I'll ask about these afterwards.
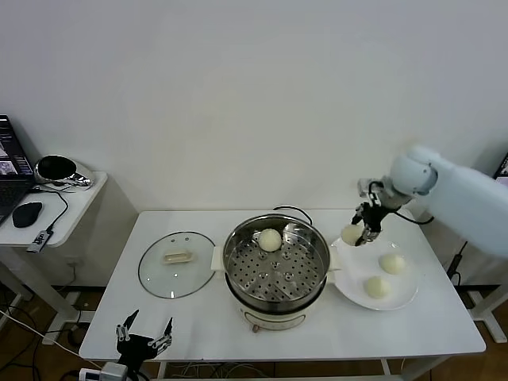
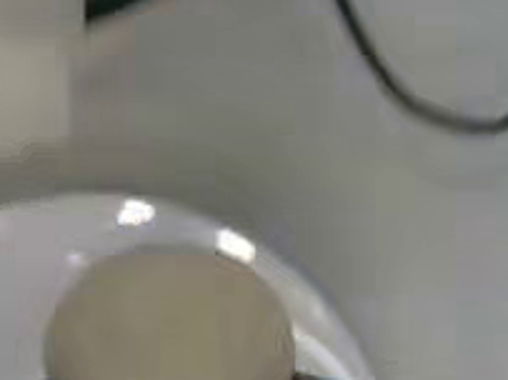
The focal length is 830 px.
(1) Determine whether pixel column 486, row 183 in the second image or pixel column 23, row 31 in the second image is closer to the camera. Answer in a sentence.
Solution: Between pixel column 486, row 183 in the second image and pixel column 23, row 31 in the second image, the one closer to the camera is pixel column 23, row 31 in the second image.
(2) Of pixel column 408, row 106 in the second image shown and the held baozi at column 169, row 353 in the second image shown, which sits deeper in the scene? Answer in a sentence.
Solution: Given pixel column 408, row 106 in the second image shown and the held baozi at column 169, row 353 in the second image shown, the farther one from the lens is pixel column 408, row 106 in the second image shown.
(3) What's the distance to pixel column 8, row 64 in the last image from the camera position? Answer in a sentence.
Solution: Pixel column 8, row 64 in the last image lies at roughly 7.9 in from the camera.
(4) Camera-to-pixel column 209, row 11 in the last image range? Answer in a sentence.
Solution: The depth of pixel column 209, row 11 in the last image is 16.9 in.
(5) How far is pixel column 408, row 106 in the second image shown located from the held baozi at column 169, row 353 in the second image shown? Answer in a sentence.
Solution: distance from pixel column 408, row 106 in the second image shown to the held baozi at column 169, row 353 in the second image shown is roughly 10.6 in
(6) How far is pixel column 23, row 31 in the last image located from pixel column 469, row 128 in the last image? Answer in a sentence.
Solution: The distance from pixel column 23, row 31 in the last image to pixel column 469, row 128 in the last image is 12.7 in.
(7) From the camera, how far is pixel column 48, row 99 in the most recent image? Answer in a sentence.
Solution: The distance between the lens and pixel column 48, row 99 in the most recent image is 8.1 in.
